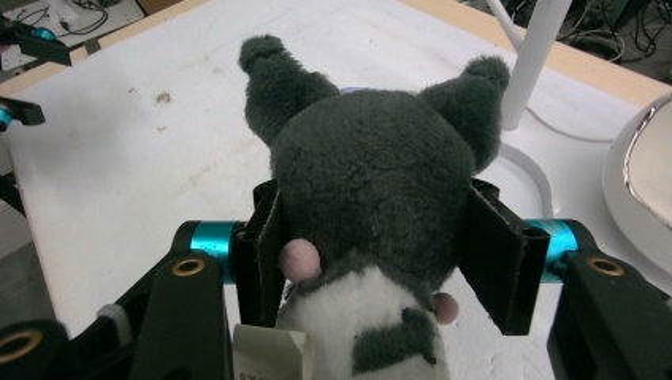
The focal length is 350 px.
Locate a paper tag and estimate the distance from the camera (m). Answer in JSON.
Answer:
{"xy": [265, 352], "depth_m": 0.063}

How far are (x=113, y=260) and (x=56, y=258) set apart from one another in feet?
0.18

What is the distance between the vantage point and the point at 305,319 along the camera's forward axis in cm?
7.2

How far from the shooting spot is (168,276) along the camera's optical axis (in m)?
0.06

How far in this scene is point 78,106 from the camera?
1.372ft

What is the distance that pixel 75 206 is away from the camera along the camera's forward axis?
0.32 meters

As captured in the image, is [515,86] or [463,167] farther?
[515,86]

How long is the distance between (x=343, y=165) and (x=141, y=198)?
30.5cm

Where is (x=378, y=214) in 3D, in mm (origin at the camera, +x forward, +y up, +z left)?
(74, -5, -9)

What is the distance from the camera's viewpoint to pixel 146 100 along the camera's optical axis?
41.0cm

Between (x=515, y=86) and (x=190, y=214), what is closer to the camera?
(x=515, y=86)

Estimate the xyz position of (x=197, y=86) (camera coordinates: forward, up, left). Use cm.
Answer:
(41.5, 12.5, 16.7)

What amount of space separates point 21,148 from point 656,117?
0.59m

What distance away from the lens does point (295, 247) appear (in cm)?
7.9

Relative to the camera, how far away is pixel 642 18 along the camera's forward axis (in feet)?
4.66

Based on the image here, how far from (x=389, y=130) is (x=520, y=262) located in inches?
1.54

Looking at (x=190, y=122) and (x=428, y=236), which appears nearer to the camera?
(x=428, y=236)

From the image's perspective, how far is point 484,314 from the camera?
9.21 inches
